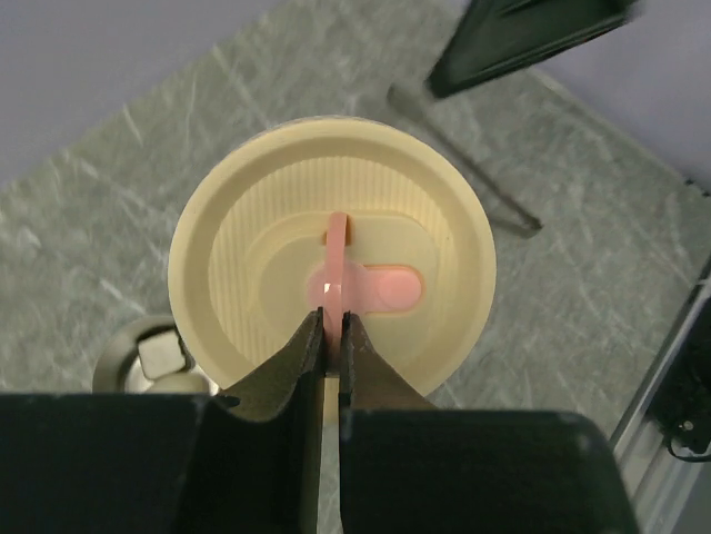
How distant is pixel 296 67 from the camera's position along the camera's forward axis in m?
0.605

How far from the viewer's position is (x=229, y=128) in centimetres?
55.7

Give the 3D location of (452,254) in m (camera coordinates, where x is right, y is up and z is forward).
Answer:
(0.037, 0.006, 0.161)

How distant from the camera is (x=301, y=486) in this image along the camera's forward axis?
68 millimetres

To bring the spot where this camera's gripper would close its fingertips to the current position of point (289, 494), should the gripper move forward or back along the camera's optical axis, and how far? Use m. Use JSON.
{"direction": "back", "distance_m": 0.087}

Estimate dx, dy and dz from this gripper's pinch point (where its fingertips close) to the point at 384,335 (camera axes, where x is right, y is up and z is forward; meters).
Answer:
(0.018, -0.007, 0.017)

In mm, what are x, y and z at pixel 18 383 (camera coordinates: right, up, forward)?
(-333, -112, 426)

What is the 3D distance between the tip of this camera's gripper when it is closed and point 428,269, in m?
0.039

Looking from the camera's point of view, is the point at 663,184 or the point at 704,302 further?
the point at 663,184

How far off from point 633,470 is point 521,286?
0.232m

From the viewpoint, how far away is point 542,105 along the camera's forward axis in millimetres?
641

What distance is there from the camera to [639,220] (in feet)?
1.939

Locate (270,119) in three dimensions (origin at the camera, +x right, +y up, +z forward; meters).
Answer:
(-0.110, 0.197, 0.570)

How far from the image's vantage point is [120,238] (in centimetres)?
48.9

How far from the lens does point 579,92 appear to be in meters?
0.664

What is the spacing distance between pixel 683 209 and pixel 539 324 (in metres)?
0.301

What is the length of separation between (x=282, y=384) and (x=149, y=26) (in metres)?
0.572

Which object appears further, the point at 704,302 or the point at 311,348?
the point at 704,302

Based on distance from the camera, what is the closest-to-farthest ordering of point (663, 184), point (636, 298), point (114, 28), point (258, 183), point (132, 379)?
1. point (258, 183)
2. point (132, 379)
3. point (114, 28)
4. point (636, 298)
5. point (663, 184)

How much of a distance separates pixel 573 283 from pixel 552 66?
0.364m

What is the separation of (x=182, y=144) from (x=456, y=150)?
1.169 feet

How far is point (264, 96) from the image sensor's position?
58.2 cm

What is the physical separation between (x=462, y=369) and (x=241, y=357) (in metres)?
0.373

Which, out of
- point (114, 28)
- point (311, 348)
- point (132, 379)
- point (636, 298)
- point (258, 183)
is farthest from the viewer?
point (636, 298)

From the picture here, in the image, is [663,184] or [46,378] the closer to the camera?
[46,378]

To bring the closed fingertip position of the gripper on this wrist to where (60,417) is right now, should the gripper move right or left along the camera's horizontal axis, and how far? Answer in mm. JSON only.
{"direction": "left", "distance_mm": 16}

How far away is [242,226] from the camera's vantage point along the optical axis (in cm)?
14.4
